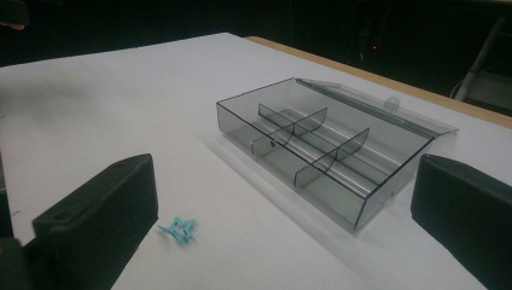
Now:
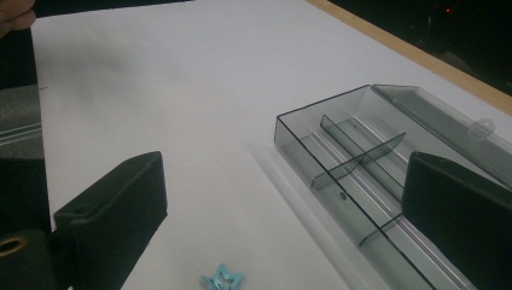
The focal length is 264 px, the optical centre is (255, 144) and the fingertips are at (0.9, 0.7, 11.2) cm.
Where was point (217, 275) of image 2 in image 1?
[172, 225]
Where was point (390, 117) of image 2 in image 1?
[317, 102]
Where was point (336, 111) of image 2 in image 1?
[270, 101]
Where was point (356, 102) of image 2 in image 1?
[286, 93]
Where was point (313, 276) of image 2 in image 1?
[258, 215]
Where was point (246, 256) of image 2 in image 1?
[198, 209]
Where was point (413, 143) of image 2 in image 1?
[340, 119]
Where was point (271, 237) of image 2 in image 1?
[220, 194]
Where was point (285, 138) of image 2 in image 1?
[227, 119]
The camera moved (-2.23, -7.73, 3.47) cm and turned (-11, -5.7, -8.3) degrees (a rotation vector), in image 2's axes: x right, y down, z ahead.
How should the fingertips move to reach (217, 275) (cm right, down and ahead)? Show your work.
Match in image 1: (172, 225)
Lens distortion: small
Without the rotation = (172, 225) rotated by (11, 5.7, 8.3) degrees = (196, 161)
Parallax in y = 161 − 275 = -114 px
Pixels from centre = 161 − 144 = 17 px
Depth = (focal length × move down − pixels from centre × move ahead) / parallax = (264 × (-7.73) − 17 × 3.47) / (-114) = (-2040.72 − 58.99) / (-114) = -2099.71 / (-114) = 18.4 cm
Right of the camera = (x − centre x) × depth / focal length = (217 − 255) × 18.4 / 264 = -2.6 cm
Down from the camera = (y − centre y) × depth / focal length = (275 − 144) × 18.4 / 264 = 9.1 cm
From the fingertips = (right, down, depth) − fingertips = (-2.6, 9.1, 18.4) − (0.9, 0.7, 11.2) = (-3.5, 8.4, 7.2) cm
Between the fingers? no
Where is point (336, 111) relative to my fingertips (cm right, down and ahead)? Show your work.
Match in image 1: (270, 101)
Lens distortion: small
Without the rotation = (270, 101) rotated by (11, 5.7, 8.3) degrees = (308, 51)
Parallax in y = 51 − 111 = -60 px
Pixels from centre = 51 − 144 = -93 px
Depth = (focal length × move down − pixels from centre × move ahead) / parallax = (264 × (-7.73) − (-93) × 3.47) / (-60) = (-2040.72 − (-322.71)) / (-60) = -1718.01 / (-60) = 28.6 cm
Right of the camera = (x − centre x) × depth / focal length = (336 − 255) × 28.6 / 264 = 8.8 cm
Down from the camera = (y − centre y) × depth / focal length = (111 − 144) × 28.6 / 264 = -3.6 cm
From the fingertips = (right, down, depth) − fingertips = (8.8, -3.6, 28.6) − (0.9, 0.7, 11.2) = (7.9, -4.3, 17.4) cm
Between the fingers? no
